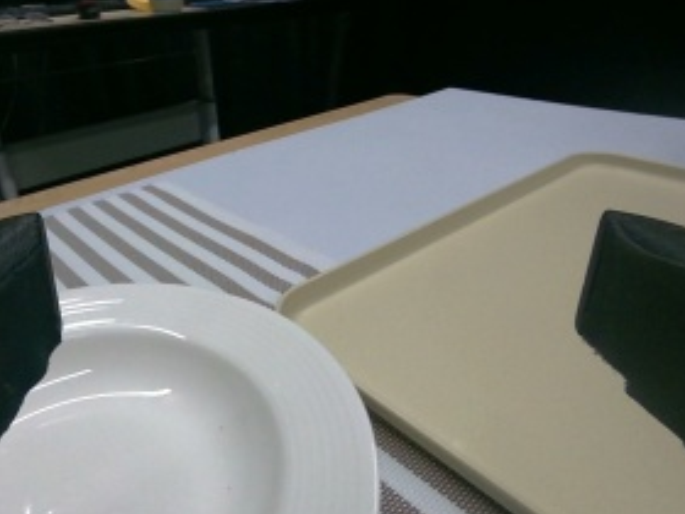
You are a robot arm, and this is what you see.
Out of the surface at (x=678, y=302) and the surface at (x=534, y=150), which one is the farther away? surface at (x=534, y=150)
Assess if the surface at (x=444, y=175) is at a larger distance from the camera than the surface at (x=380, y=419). Yes
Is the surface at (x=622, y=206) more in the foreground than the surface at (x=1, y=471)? No
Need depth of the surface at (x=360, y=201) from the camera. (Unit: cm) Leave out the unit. 43.7
